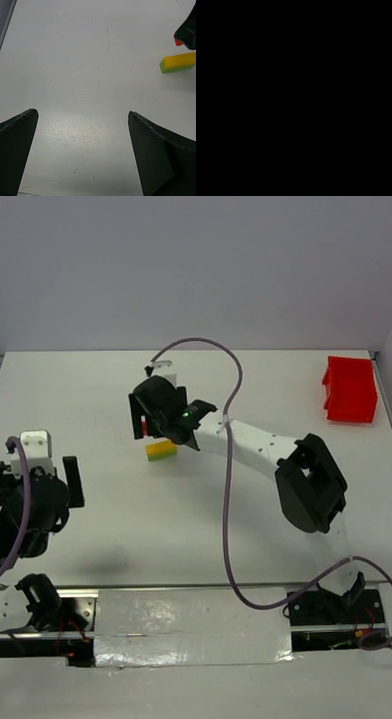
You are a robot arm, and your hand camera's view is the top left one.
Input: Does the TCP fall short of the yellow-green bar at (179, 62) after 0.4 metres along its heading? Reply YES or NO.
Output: NO.
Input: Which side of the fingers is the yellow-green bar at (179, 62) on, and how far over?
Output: 8.4 inches to the right.
